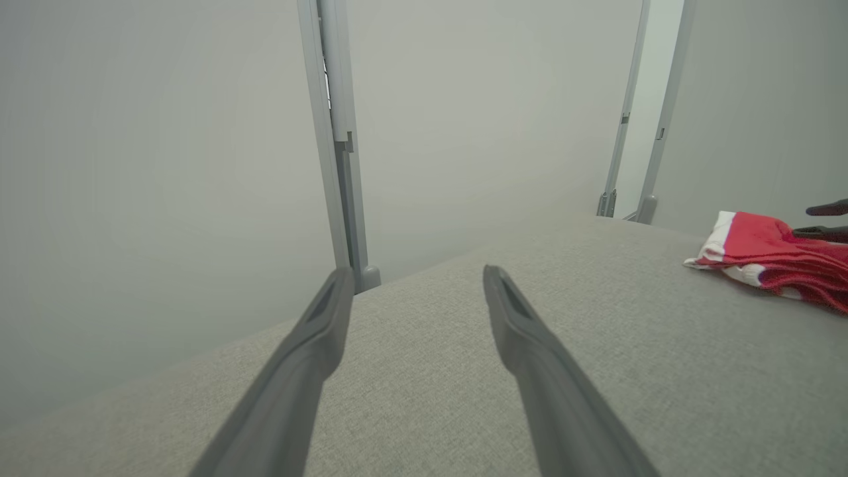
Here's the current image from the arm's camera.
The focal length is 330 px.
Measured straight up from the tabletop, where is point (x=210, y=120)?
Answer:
Its height is 0.173 m.
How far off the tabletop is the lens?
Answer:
The camera is at 0.164 m.
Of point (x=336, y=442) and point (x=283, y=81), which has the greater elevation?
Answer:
Point (x=283, y=81) is higher.
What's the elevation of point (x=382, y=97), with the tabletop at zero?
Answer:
It's 0.198 m up.
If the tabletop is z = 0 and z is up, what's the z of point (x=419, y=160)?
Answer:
Its height is 0.084 m.
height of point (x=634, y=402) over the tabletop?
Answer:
Its height is 0.000 m.
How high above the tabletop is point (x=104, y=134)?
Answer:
Its height is 0.166 m.
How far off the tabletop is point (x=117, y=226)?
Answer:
Its height is 0.056 m.
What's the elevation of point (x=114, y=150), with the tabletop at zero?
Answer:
It's 0.146 m up.
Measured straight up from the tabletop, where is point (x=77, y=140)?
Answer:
It's 0.161 m up.
